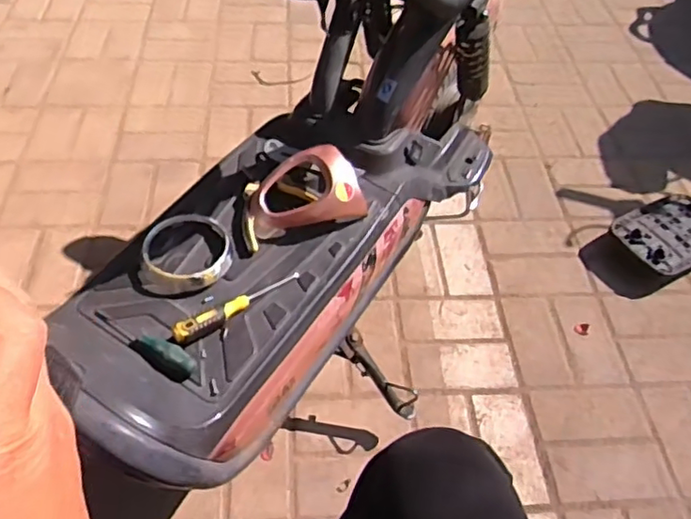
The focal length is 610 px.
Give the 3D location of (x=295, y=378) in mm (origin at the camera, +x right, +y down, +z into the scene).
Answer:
(-61, 143, 733)

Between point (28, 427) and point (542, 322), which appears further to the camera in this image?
point (542, 322)

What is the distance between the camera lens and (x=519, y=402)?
3.304ft

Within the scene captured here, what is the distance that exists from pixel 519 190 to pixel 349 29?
64.9cm

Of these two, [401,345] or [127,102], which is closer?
[401,345]

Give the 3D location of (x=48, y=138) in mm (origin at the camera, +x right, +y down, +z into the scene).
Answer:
(-664, -270, 1350)

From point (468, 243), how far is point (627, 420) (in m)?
0.42

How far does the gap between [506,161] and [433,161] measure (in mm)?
485

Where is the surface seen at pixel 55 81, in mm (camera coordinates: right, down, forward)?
(-706, -434, 1473)

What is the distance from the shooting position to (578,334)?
3.527ft

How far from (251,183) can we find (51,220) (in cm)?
59.9

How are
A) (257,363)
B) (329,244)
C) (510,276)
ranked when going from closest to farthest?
(257,363) → (329,244) → (510,276)

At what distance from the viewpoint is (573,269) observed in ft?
3.83

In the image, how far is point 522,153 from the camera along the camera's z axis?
134.4 cm

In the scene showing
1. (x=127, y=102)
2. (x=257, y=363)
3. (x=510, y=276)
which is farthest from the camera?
(x=127, y=102)

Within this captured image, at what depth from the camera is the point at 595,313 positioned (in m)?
1.11

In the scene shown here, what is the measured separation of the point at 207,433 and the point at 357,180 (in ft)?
1.17

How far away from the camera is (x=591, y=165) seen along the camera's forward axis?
53.01 inches

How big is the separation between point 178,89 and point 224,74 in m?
0.12

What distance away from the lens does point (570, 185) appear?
51.85 inches

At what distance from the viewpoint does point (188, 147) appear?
4.434 feet

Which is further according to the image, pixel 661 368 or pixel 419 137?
pixel 661 368

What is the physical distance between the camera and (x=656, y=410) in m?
0.99
